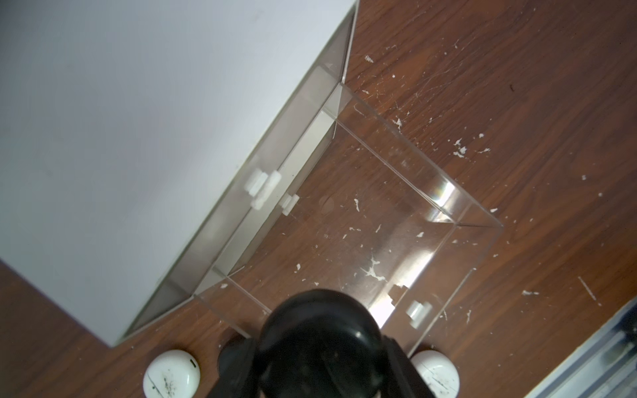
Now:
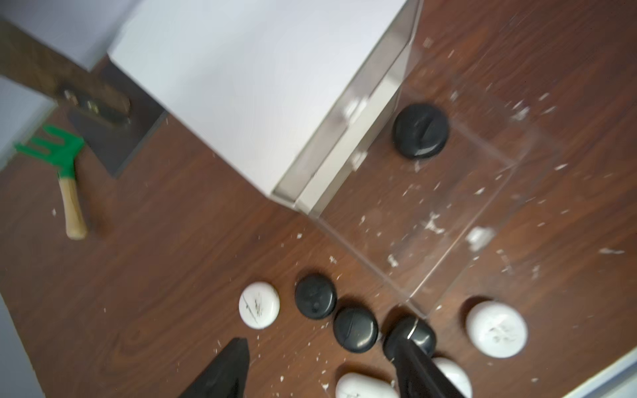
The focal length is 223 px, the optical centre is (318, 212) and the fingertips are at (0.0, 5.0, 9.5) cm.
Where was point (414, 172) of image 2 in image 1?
[354, 213]
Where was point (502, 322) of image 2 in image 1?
[438, 376]
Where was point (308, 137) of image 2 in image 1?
[185, 244]
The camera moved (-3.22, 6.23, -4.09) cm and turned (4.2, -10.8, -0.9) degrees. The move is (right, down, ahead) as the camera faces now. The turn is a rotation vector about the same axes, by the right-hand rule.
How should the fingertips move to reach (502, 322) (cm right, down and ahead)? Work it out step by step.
Same point in image 1: (438, 376)
Lens distortion: small
With the camera's turn undone = (438, 376) rotated by (-4.2, 10.8, 0.9) degrees = (507, 431)
Disparity in y = 431 − 322 = 109 px
Pixels from centre = 431 − 212 = 219 px
Depth = (focal length × move down − pixels from centre × move ahead) / disparity = (223 × 6.23 − 219 × (-4.09)) / 109 = (1389.29 − (-895.71)) / 109 = 2285 / 109 = 21.0 cm
Right of the camera ≈ 17.4 cm
Down from the camera ≈ 9.7 cm
Offset = (right, down, depth) − fingertips = (17.4, 9.7, 21.0) − (0.0, 5.0, 9.5) = (17.4, 4.7, 11.5) cm
If I closed now, would that point be between the fingertips? no
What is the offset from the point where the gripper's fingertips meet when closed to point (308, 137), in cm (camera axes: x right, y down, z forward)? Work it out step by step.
Same point in image 1: (185, 244)
Lens distortion: small
With the camera's turn undone = (185, 244) rotated by (-4.2, 10.8, 0.9) degrees = (235, 256)
Disparity in y = 256 − 137 = 119 px
Pixels from centre = 256 − 212 = 44 px
Depth = (focal length × move down − pixels from centre × move ahead) / disparity = (223 × 6.23 − 44 × (-4.09)) / 119 = (1389.29 − (-179.96)) / 119 = 1569.25 / 119 = 13.2 cm
Right of the camera ≈ -0.6 cm
Down from the camera ≈ -4.1 cm
Offset = (right, down, depth) − fingertips = (-0.6, -4.1, 13.2) − (0.0, 5.0, 9.5) = (-0.6, -9.1, 3.7) cm
If I closed now, would that point be between the fingertips? no
